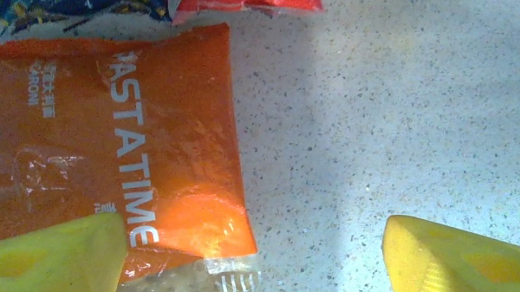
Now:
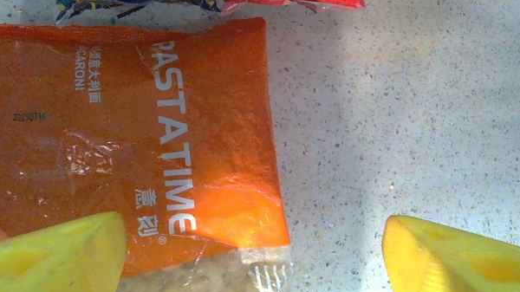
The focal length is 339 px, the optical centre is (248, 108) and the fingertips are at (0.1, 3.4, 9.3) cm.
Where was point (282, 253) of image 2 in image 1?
[249, 262]
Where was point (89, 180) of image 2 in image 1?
[46, 196]
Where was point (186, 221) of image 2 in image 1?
[148, 233]
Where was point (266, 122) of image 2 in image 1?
[229, 130]
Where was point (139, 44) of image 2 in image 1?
[98, 56]
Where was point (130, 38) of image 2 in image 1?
[89, 50]
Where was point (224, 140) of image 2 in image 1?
[183, 150]
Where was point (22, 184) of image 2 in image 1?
out of view
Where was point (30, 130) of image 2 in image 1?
out of view
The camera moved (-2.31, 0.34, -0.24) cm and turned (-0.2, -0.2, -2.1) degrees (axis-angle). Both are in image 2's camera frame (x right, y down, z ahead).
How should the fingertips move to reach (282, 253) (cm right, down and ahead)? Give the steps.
Same point in image 1: (249, 262)
Lens distortion: small
Without the rotation = (249, 262) rotated by (0.2, 0.2, 2.1) degrees = (245, 261)
Disparity in x = 245 − 282 = -37 px
Pixels from centre = 245 − 248 = -3 px
Depth = (focal length × move right − pixels from centre × move ahead) ÷ disparity = (339 × (-2.31) − (-3) × (-0.24)) ÷ (-37) = (-783.09 − 0.72) ÷ (-37) = -783.81 ÷ (-37) = 21.2 cm
Right of the camera = (x − centre x) × depth ÷ focal length = (282 − 248) × 21.2 ÷ 339 = 2.1 cm
Down from the camera = (y − centre y) × depth ÷ focal length = (253 − 108) × 21.2 ÷ 339 = 9.1 cm
From the fingertips = (right, down, depth) − fingertips = (2.1, 9.1, 21.2) − (0.1, 3.4, 9.3) = (2.0, 5.7, 11.9) cm
Between the fingers? no
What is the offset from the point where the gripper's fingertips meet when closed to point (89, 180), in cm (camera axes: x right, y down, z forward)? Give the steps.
Same point in image 1: (46, 196)
Lens distortion: small
Without the rotation = (46, 196) rotated by (0.2, 0.2, 2.1) degrees = (45, 187)
Disparity in x = 45 − 89 = -44 px
Pixels from centre = 45 − 248 = -203 px
Depth = (focal length × move right − pixels from centre × move ahead) ÷ disparity = (339 × (-2.31) − (-203) × (-0.24)) ÷ (-44) = (-783.09 − 48.72) ÷ (-44) = -831.81 ÷ (-44) = 18.9 cm
Right of the camera ≈ -9.0 cm
Down from the camera ≈ 4.1 cm
From the fingertips = (right, down, depth) − fingertips = (-9.0, 4.1, 18.9) − (0.1, 3.4, 9.3) = (-9.1, 0.7, 9.6) cm
Between the fingers? no
